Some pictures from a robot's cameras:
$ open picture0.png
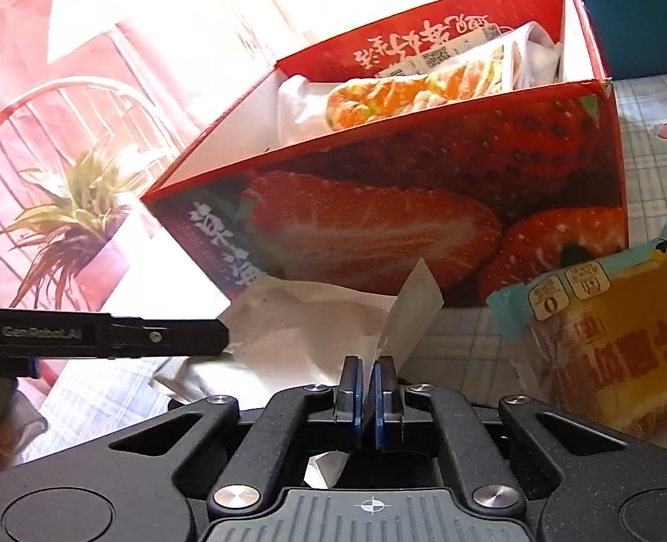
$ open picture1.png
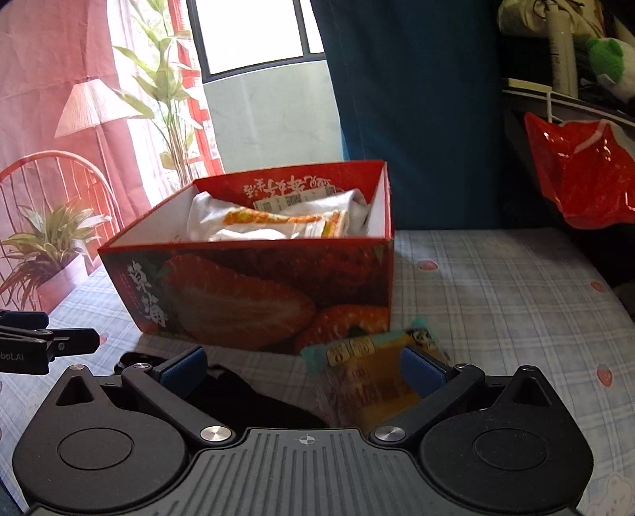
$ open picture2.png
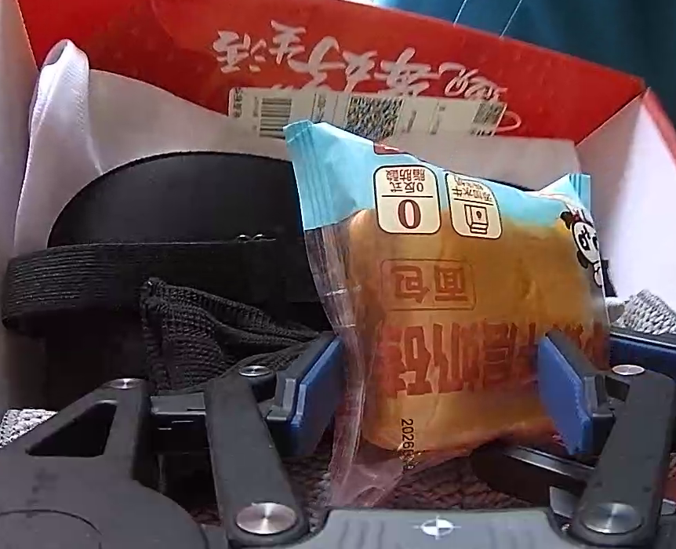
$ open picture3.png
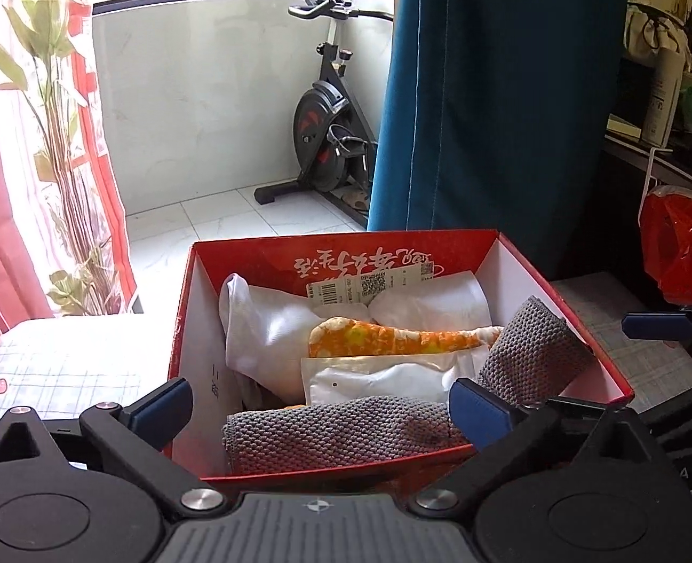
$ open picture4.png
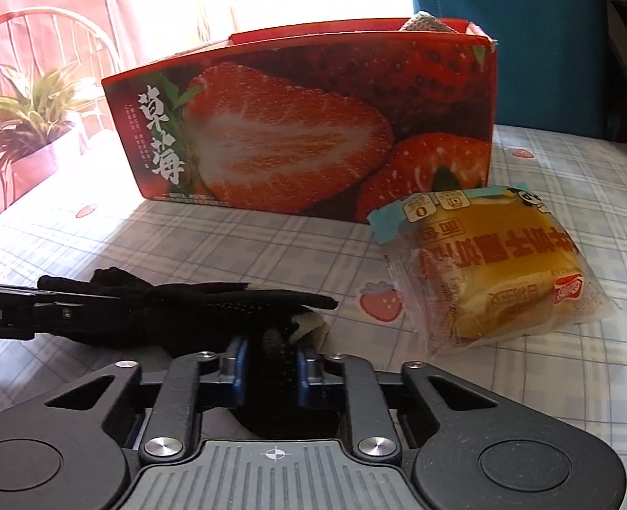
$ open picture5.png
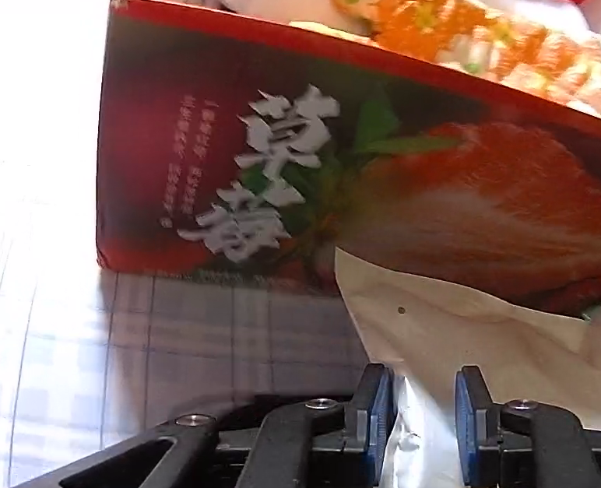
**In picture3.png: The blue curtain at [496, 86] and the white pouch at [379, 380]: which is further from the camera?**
The more distant is the blue curtain.

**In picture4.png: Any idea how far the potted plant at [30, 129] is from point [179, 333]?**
Roughly 533 mm in a straight line.

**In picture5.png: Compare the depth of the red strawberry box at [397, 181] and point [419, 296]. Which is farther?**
I'd go with point [419, 296].

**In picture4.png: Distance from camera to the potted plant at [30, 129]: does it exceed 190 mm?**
Yes

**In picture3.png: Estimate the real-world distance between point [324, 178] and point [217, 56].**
Around 787 mm, point to point.

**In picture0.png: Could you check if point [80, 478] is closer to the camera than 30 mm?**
No

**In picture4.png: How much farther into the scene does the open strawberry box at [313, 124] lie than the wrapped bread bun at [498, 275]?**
By about 69 mm.

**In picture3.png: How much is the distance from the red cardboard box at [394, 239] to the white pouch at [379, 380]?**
Around 141 mm, point to point.

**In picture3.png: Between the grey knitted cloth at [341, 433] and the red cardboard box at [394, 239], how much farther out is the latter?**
By about 135 mm.

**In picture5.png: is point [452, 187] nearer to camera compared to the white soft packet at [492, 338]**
Yes

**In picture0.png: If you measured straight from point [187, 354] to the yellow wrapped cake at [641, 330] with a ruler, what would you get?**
My estimate is 194 mm.

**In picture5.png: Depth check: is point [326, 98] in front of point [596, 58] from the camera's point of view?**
Yes

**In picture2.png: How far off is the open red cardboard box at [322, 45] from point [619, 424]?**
Just about 192 mm.

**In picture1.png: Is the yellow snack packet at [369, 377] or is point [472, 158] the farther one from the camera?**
It would be point [472, 158].

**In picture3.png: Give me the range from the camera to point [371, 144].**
Roughly 1399 mm.

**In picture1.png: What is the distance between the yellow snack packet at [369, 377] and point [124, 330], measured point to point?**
I get 336 mm.

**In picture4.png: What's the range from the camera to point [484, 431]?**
59 mm or so.

